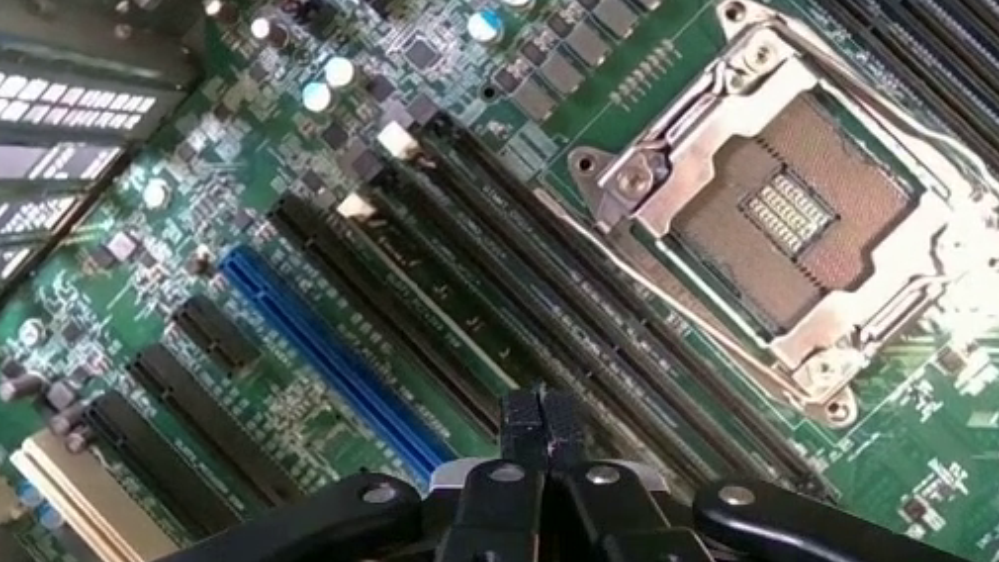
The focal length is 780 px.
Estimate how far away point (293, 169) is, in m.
0.22
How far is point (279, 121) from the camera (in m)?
0.22
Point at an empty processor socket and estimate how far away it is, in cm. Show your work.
Position in the image: (800, 206)
Opposite edges: (674, 100), (906, 322)
Size in the image = √((906 - 674)² + (322 - 100)²) = 321 px
True size ≈ 8.2 cm
Distance = focal length × true size / size in the image = 780 × 8.2 / 321 = 19.9 cm
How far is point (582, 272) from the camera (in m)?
0.21
